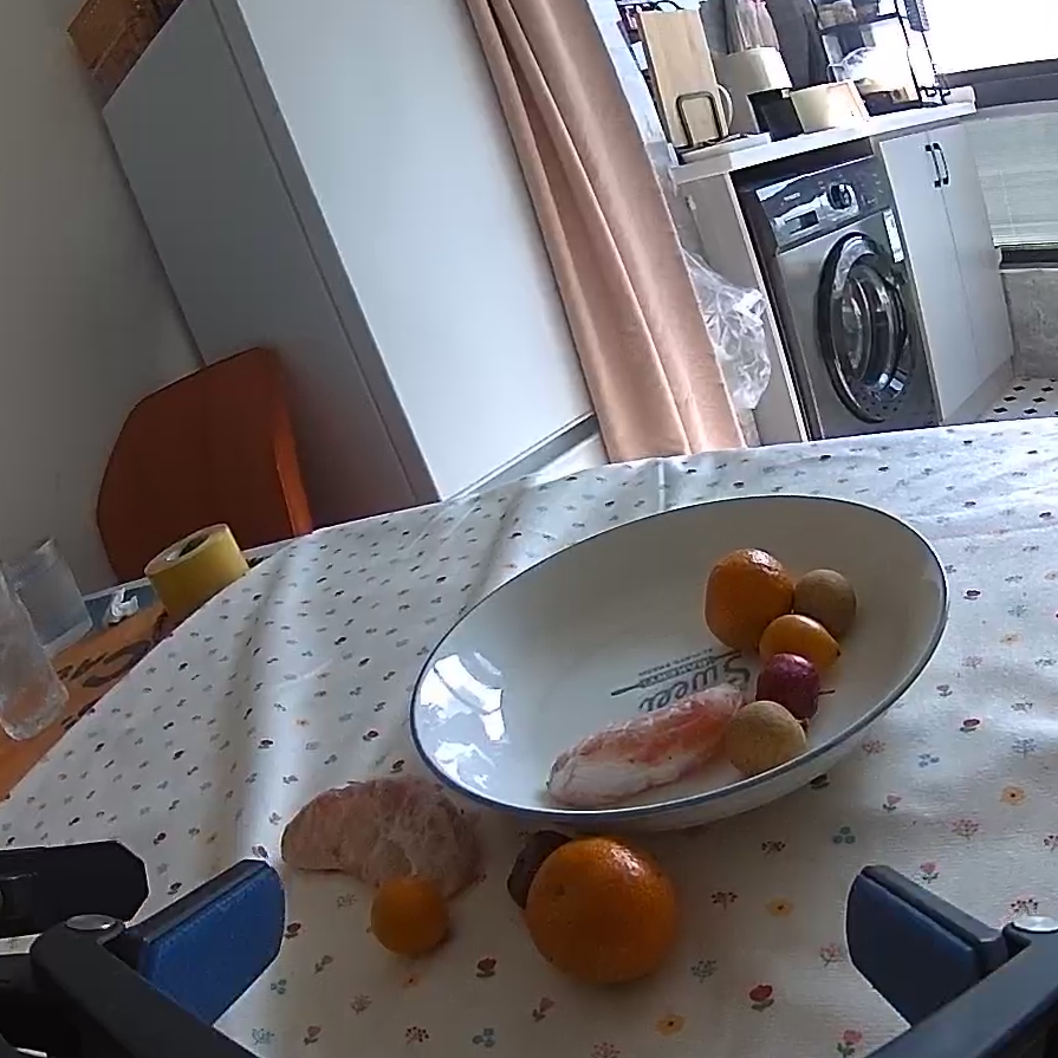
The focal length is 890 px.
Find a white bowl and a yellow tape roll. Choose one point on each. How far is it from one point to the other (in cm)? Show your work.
White bowl: at (597, 637), depth ≈ 39.3 cm
Yellow tape roll: at (203, 563), depth ≈ 66.0 cm
Gap in the image plane ≈ 30.7 cm
Depth gap = 66.0 - 39.3 = 26.7 cm
Straight-line distance = √(gap in the image plane² + depth gap²) = √(30.7² + 26.7²) = 40.7 cm
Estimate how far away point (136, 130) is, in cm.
113.8
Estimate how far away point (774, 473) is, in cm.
51.4
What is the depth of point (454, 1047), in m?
0.239
